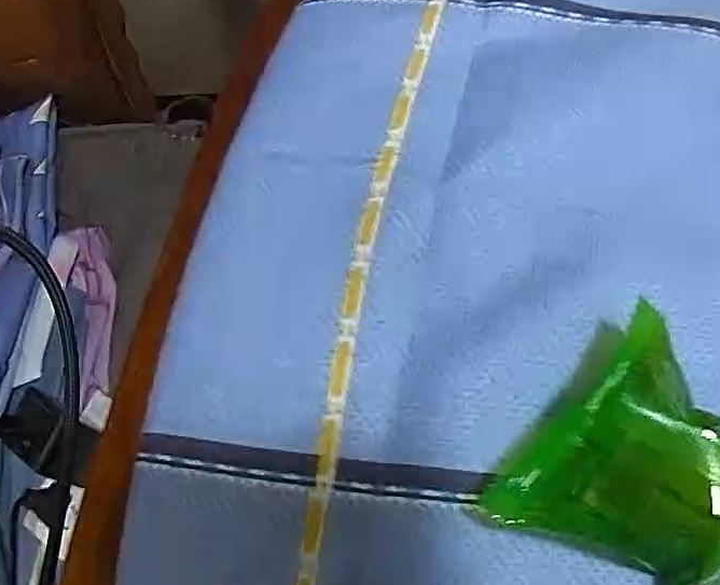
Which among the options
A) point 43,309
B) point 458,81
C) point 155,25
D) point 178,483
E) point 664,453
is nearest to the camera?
point 664,453

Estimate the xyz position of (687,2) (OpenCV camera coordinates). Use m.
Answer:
(0.111, -0.114, 0.208)

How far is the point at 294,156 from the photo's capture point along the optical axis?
8.09 inches

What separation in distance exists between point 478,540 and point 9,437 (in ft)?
0.969

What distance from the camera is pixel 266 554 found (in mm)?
162

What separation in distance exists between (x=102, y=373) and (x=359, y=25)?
0.370m

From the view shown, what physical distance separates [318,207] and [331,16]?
0.081 m

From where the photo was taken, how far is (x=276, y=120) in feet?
0.698

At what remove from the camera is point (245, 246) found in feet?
0.645

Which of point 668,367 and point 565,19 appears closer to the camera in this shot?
point 668,367

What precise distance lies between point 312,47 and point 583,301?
0.130 metres

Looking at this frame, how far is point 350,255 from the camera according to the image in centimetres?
18.9

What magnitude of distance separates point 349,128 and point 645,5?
11.5 cm

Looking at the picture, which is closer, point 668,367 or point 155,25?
point 668,367

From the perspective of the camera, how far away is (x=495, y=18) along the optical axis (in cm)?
21.5

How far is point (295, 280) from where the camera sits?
18.9 cm

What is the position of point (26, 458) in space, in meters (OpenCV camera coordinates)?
(-0.194, 0.081, 0.335)

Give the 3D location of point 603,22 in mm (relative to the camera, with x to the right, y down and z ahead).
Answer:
(78, -98, 209)

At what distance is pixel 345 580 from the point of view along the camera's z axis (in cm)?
15.5

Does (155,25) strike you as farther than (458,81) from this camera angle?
Yes

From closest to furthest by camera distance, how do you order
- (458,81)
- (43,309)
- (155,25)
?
(458,81) → (43,309) → (155,25)

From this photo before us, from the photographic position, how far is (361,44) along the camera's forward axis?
22.0 centimetres

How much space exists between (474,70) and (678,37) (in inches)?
2.89
